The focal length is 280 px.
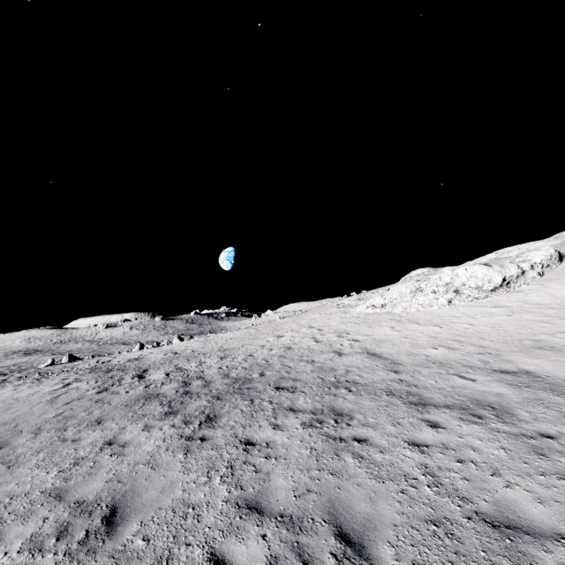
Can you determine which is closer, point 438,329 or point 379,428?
point 379,428

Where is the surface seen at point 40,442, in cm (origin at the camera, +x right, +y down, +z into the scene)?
(-732, 484, 853)

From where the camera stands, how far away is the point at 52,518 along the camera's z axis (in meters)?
5.17

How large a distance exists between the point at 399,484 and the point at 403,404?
347cm

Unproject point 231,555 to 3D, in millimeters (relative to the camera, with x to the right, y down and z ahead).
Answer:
(-748, 4027, 4164)

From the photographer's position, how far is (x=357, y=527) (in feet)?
14.8

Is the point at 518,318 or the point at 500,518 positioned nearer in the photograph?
the point at 500,518

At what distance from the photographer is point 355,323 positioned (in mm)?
22859

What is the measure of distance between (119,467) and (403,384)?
892 cm

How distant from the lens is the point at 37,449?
8070 millimetres

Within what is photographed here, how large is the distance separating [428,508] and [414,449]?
1.69 metres

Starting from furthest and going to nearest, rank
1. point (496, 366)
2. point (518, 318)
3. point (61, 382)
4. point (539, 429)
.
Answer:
point (61, 382), point (518, 318), point (496, 366), point (539, 429)

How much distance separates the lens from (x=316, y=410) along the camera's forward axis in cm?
881

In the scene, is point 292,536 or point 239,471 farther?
point 239,471

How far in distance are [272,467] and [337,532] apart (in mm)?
2074

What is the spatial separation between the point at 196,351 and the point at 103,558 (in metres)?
21.6

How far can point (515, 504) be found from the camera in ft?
15.4

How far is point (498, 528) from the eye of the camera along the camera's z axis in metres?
4.32

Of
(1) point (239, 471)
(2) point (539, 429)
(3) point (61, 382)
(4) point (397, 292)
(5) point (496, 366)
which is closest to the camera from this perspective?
(1) point (239, 471)

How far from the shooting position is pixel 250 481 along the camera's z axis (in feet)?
19.0

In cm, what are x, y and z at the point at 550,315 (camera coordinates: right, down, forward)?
(1386, 171, 1461)

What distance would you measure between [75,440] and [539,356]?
16217 millimetres

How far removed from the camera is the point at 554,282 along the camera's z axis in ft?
60.7
